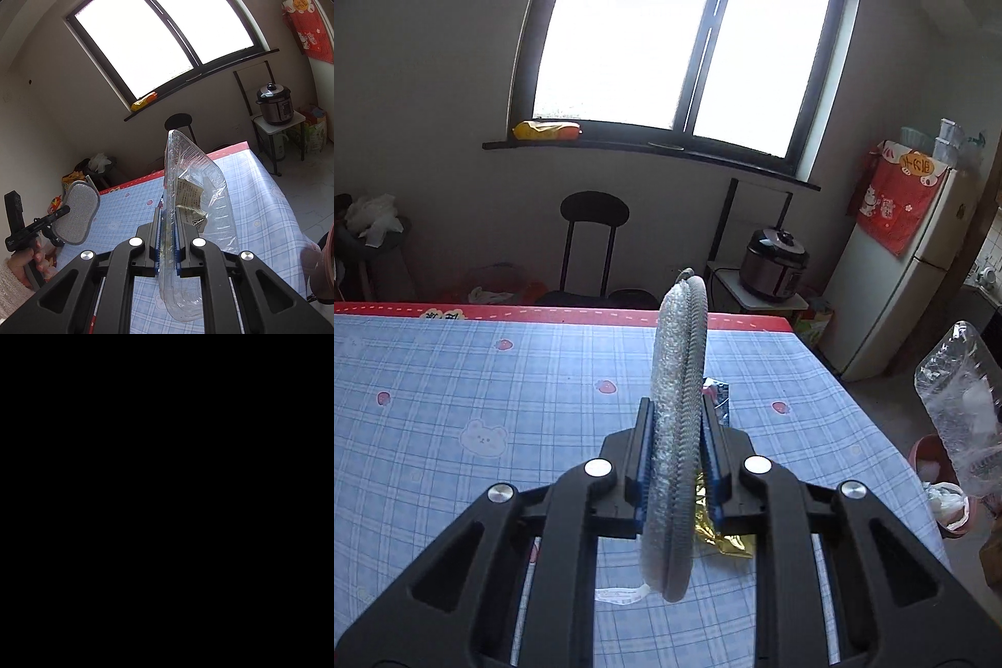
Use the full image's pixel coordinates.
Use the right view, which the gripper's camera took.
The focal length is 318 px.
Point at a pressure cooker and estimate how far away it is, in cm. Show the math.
Location: (775, 265)
Edges: (743, 255), (802, 274)
Apparent size = sqrt((802 - 743)^2 + (274 - 255)^2) = 62 px
True size ≈ 26.4 cm
Distance = focal length * true size / apparent size = 318 * 26.4 / 62 = 135.4 cm
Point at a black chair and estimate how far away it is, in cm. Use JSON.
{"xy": [595, 209], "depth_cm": 102.5}
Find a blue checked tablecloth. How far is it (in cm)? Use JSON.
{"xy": [469, 391], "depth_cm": 37.3}
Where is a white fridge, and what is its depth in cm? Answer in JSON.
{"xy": [895, 278], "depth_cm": 131.7}
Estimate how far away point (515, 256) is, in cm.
118.6
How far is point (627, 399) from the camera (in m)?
0.435
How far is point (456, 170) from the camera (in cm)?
85.5
